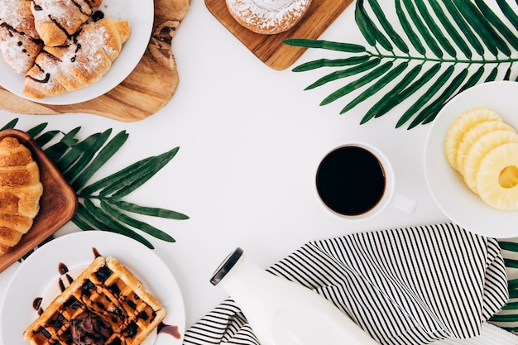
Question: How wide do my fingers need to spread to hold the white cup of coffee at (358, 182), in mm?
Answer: Probably around 83 mm.

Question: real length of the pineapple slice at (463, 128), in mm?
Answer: It measures roughly 64 mm.

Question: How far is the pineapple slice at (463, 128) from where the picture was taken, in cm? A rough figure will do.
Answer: 75 cm.

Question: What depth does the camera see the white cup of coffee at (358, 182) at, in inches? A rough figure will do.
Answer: It's about 31 in away.

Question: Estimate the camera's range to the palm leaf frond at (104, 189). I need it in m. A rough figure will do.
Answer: Looks like 0.82 m.

